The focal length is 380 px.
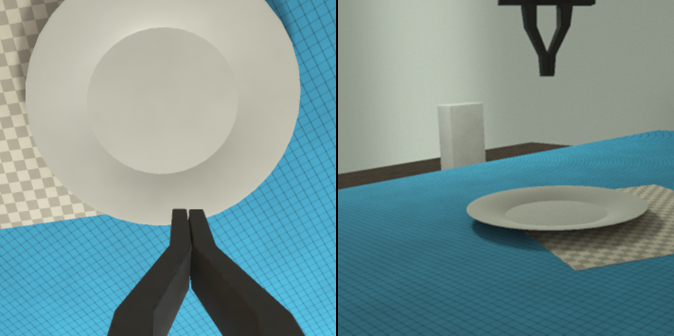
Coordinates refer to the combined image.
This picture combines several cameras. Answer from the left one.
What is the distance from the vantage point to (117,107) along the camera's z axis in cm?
30.6

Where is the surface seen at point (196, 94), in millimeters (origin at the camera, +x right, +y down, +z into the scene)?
(22, -59, 305)

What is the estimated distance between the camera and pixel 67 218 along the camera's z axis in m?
0.352

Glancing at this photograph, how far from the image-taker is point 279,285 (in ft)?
1.308

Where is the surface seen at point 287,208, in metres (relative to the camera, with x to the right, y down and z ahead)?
(0.109, 0.037, 0.360)

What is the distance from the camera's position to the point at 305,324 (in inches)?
16.65

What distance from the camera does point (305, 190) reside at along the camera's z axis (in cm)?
35.3

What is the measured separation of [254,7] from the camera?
270 millimetres

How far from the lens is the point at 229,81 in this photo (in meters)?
0.302

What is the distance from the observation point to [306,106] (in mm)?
319
